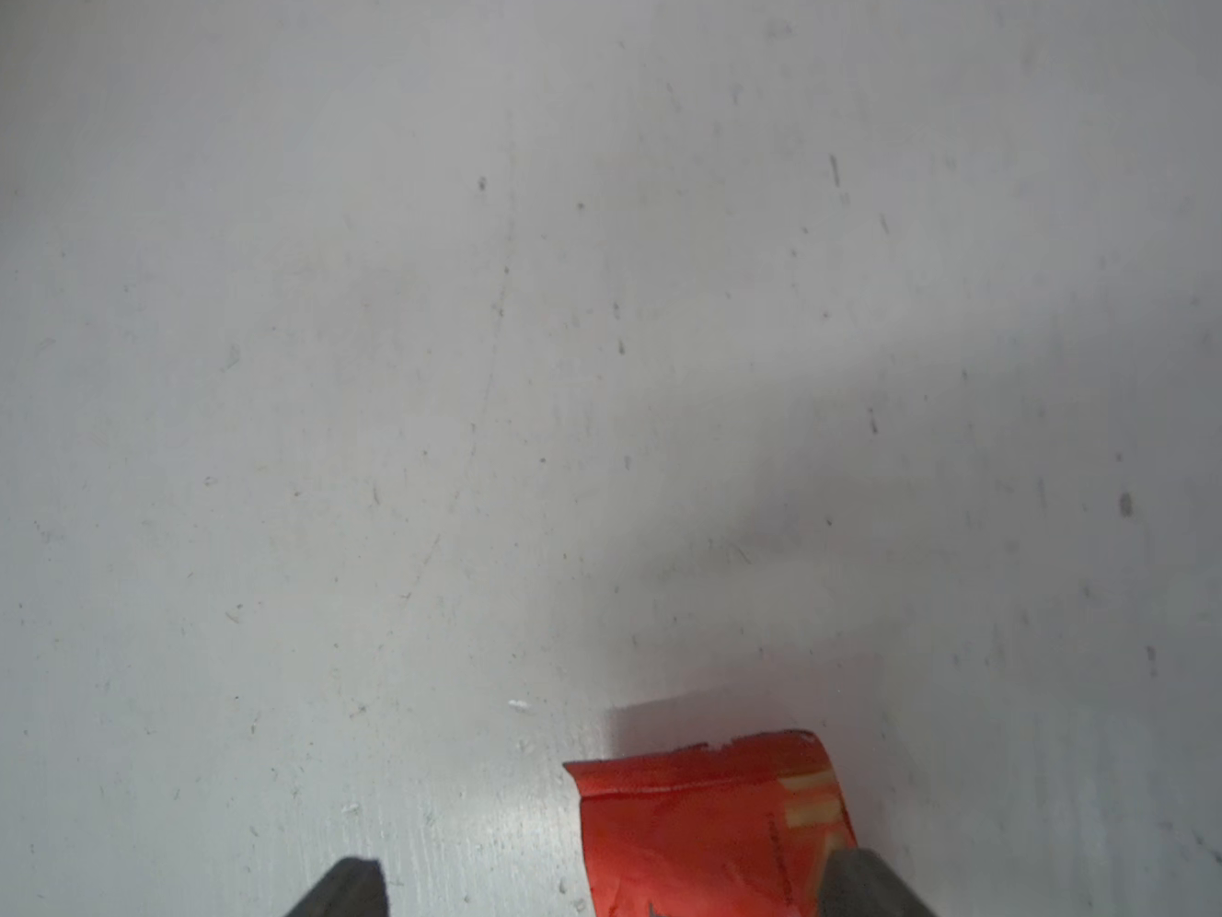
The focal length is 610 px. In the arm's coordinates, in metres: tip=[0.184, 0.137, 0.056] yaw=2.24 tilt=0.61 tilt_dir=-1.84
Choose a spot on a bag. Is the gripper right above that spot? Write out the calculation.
Bag: at (707, 884)
Going straight down, the gripper lands at: (621, 790)
Gap right in the image ≈ 0.017 m
Gap up in the image ≈ -0.012 m
Image right, in the arm's axes = (cos(yaw), sin(yaw)) = (cos(2.24), sin(2.24)) = (-0.620, 0.784)
Image up, in the arm's axes = (-sin(yaw), cos(yaw)) = (-0.784, -0.620)
Move = gap right × image right + gap up × image up = 0.017 × (-0.620, 0.784) + (-0.012) × (-0.784, -0.620) = (-0.001, 0.021) m
New position = tip + move = (0.184, 0.137) + (-0.001, 0.021) = (0.183, 0.158) m
Distance to move = √((-0.001)² + 0.021²) = 0.021 m
Lined up (within 0.02 m)? 0.021 ≥ 0.02, so no
